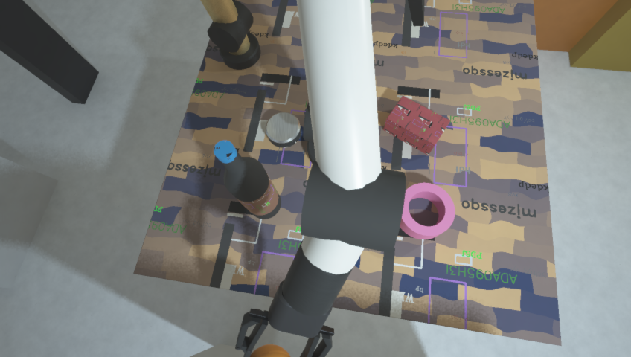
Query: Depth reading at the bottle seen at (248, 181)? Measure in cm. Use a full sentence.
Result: Relative to the camera, the bottle seen at (248, 181) sits at a depth of 55.3 centimeters.
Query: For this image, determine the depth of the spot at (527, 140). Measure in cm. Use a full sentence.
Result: Measured from the camera, the spot at (527, 140) is 77.7 centimeters away.
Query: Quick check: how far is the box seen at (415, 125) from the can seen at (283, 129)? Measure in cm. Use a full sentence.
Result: A string stretched from the box seen at (415, 125) to the can seen at (283, 129) would measure 30.7 centimeters.
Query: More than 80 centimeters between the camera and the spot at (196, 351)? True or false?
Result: True.
